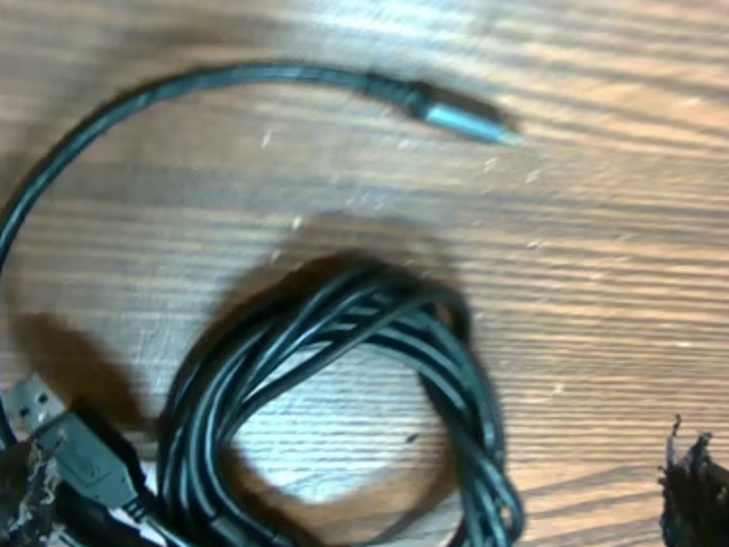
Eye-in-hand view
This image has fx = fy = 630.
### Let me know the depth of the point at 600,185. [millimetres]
175 millimetres

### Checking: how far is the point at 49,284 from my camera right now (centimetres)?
16.1 centimetres

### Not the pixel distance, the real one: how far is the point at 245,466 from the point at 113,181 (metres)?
0.092 metres

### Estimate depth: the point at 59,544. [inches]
7.4 inches

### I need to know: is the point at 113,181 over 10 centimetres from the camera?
yes

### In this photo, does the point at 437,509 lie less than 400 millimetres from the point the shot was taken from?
yes

